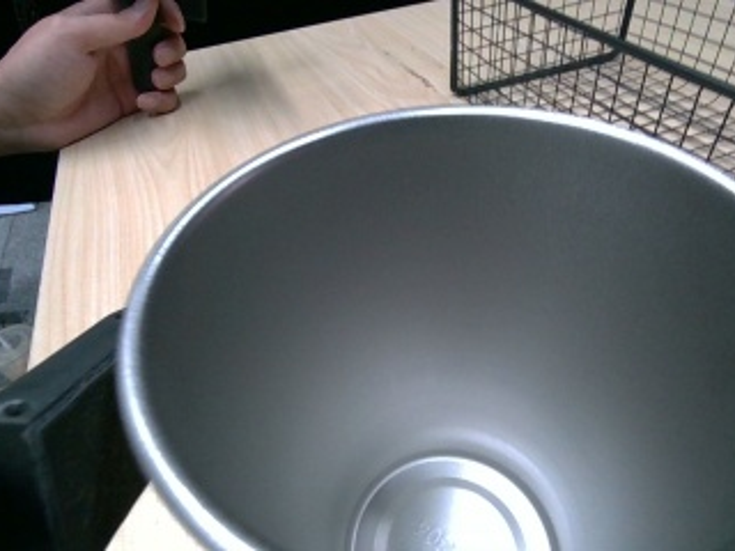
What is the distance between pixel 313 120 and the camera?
34.7 cm

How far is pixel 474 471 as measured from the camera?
0.395ft

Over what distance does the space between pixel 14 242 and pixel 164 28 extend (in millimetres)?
1405

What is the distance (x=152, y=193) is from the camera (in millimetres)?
295

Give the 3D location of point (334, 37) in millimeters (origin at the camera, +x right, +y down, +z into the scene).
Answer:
(-31, -225, 472)

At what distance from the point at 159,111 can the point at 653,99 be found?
34.6 cm

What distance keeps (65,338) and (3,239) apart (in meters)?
1.556

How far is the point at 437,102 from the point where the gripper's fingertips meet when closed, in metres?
0.275

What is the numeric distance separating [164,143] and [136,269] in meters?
0.131

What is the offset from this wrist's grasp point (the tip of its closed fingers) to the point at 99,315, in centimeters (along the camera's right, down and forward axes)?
(-13.1, 1.1, 11.2)

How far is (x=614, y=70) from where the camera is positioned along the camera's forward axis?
365mm

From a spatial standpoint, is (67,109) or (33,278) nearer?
(67,109)

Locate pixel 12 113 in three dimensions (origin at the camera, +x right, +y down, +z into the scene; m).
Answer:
(-0.223, -0.102, 0.319)

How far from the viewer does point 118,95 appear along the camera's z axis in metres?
0.365

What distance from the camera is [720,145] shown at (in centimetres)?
28.2

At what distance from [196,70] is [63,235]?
0.231m

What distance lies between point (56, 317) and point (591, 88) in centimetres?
35.4

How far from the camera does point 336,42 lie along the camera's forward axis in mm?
461

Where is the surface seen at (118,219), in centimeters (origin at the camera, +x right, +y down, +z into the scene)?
(-13.7, -3.1, 27.9)

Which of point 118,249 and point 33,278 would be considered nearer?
point 118,249

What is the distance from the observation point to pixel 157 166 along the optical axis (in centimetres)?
31.8

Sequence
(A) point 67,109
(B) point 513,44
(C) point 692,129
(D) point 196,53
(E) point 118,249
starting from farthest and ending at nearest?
(D) point 196,53, (B) point 513,44, (A) point 67,109, (C) point 692,129, (E) point 118,249

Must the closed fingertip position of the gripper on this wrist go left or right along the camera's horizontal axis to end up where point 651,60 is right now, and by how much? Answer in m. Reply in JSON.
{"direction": "right", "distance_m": 0.096}

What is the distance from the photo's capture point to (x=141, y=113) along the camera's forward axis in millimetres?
381

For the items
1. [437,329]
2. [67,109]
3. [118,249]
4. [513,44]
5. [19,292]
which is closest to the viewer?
[437,329]

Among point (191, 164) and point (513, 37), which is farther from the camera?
point (513, 37)

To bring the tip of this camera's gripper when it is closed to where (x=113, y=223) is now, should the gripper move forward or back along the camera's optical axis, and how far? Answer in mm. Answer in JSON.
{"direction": "forward", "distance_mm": 164}
